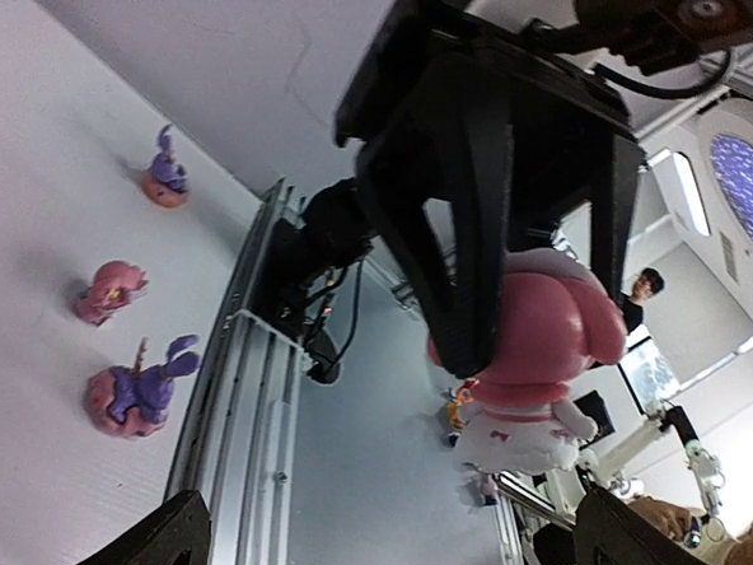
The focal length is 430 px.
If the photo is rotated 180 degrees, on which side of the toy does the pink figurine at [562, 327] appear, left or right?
Left.

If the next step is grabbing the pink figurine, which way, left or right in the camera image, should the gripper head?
Right.

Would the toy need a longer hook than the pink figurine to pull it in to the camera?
Yes.

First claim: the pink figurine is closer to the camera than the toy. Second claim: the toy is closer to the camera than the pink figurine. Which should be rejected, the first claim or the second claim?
The second claim.

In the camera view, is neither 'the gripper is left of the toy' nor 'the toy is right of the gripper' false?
No.

